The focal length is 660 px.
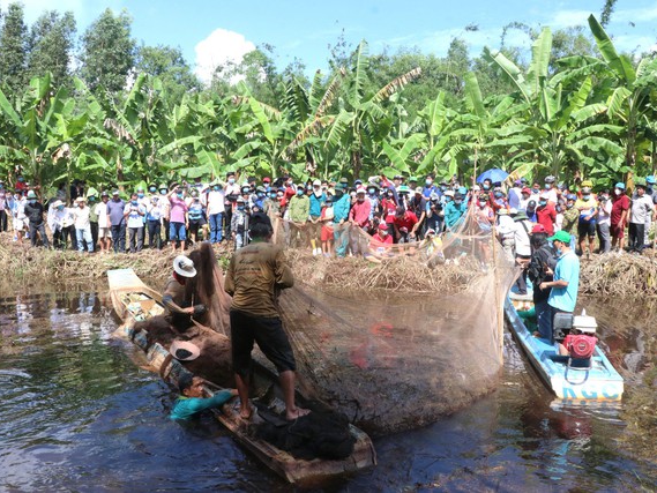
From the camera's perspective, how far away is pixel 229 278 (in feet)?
20.6

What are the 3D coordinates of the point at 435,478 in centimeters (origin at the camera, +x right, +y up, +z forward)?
(94, -202, 574)

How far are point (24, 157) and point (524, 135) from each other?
15.2 m

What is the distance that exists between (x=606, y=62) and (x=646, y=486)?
13.2 metres

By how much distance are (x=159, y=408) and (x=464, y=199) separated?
366 inches

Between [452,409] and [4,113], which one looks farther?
[4,113]

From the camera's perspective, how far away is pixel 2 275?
1672cm

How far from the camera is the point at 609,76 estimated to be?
17.1m

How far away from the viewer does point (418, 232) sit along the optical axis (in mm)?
15128

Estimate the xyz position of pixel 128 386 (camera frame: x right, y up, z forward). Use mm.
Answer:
(-2499, -1749, 8305)

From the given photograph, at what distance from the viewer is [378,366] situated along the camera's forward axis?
7588 mm

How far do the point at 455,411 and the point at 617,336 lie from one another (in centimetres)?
474

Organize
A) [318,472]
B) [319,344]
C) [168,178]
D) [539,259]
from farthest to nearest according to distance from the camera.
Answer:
1. [168,178]
2. [539,259]
3. [319,344]
4. [318,472]

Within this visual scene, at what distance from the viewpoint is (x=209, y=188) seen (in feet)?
58.1

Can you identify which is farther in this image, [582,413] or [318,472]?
[582,413]

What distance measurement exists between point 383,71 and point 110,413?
4079cm

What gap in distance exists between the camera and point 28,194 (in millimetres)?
17776

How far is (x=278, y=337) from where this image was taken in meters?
6.11

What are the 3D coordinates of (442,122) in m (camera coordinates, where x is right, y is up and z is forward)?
(3.56, 3.85, 20.48)

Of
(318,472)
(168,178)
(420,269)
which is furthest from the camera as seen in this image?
(168,178)

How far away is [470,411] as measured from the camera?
727 centimetres

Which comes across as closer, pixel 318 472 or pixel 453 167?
pixel 318 472

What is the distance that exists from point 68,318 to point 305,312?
23.4 feet
